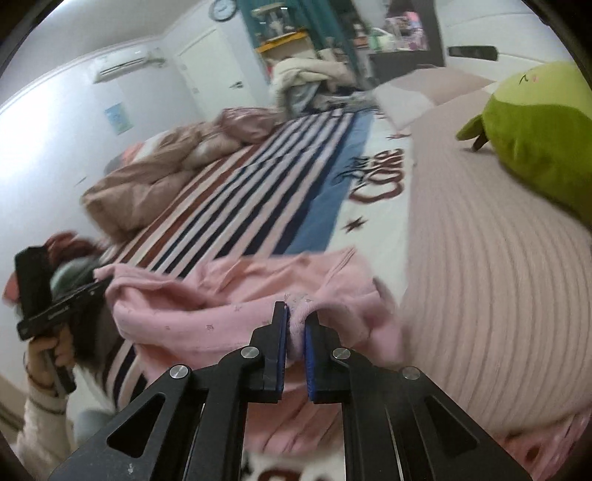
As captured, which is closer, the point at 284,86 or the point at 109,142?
the point at 284,86

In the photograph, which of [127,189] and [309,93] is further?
[309,93]

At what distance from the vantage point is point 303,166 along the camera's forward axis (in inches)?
23.53

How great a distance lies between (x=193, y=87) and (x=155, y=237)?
3.494 meters

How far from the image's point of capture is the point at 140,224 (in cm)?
72.4

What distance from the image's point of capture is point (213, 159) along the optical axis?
39.82 inches

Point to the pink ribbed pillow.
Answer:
(492, 296)

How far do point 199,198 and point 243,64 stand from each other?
9.459ft

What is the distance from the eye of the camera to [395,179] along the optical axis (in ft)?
1.288

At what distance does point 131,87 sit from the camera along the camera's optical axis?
1.878 meters

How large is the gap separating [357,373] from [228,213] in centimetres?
54.1

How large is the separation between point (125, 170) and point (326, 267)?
2.931ft

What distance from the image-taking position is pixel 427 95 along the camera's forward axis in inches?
18.85

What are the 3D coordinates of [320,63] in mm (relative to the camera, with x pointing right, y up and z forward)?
(232, 1445, 1301)

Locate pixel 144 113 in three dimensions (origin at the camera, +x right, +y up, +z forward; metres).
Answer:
(-1.952, 1.845, 2.177)

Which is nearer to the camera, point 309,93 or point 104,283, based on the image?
point 104,283

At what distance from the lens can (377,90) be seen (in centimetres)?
82.4

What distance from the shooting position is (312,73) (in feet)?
4.311
